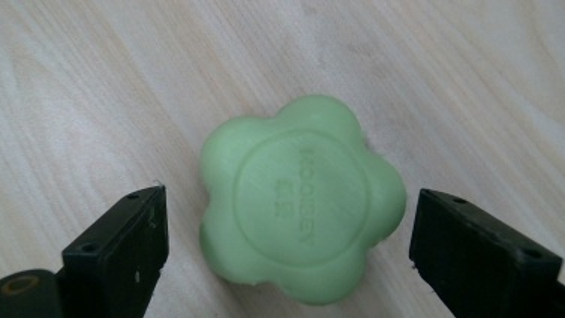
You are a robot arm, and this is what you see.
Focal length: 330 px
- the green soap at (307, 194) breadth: 58 mm
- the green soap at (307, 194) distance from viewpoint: 93 mm
